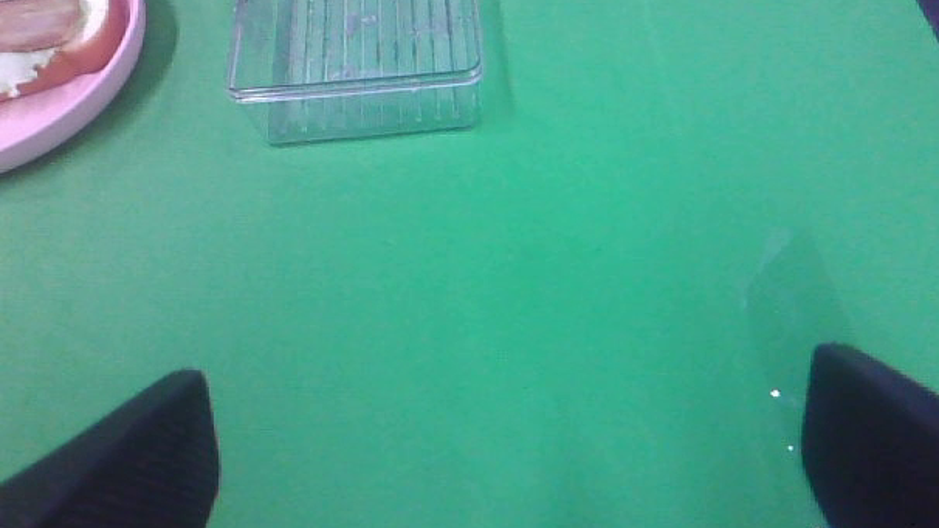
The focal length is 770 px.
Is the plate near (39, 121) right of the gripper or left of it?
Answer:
left
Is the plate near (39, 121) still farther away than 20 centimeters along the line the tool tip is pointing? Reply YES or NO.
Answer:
YES
